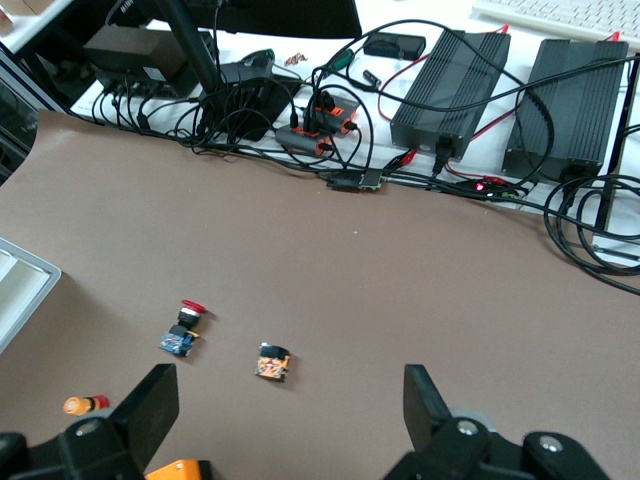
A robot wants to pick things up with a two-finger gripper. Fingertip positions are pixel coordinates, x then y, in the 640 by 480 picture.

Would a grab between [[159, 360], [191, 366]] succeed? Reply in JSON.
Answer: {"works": false, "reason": "slips"}

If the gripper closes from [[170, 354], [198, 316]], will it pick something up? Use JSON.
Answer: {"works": false, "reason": "finger_hits_object"}

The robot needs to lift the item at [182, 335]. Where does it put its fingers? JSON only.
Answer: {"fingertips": [[172, 321], [207, 344]]}

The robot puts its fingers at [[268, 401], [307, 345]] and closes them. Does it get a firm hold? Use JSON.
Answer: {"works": false, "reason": "slips"}

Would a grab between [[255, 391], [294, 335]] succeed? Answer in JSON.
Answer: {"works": true}

